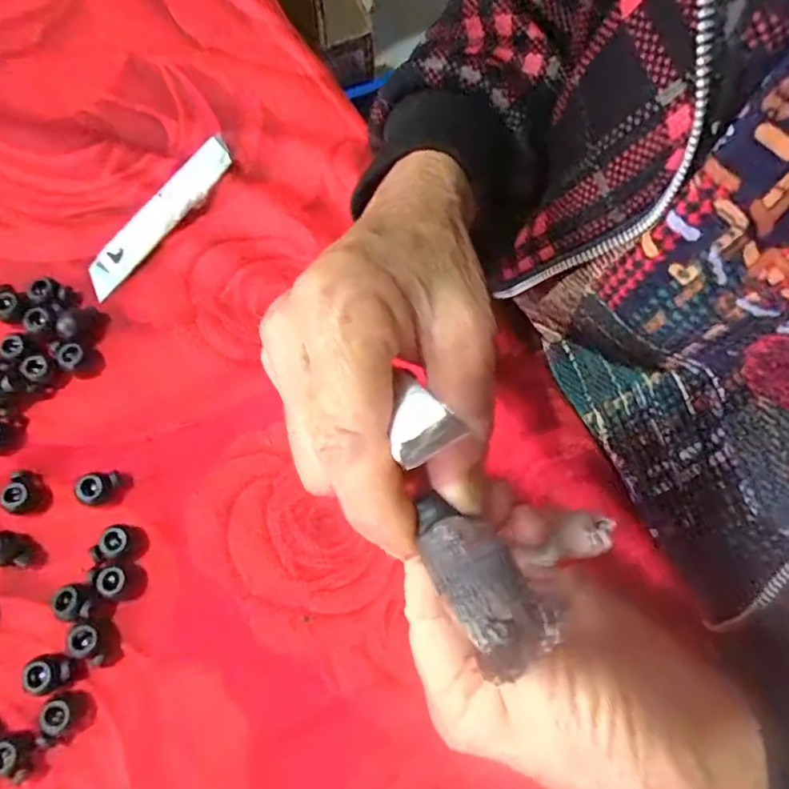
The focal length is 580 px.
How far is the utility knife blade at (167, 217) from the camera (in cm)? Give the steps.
Opposite edges: (228, 148), (92, 289)
Physical size: about 10.1 cm
Size in the image = sqrt((228 - 92)^2 + (289 - 148)^2) = 196 px
Distance from the camera = focal length * physical size / size in the image = 580 * 10.1 / 196 = 29.9 cm
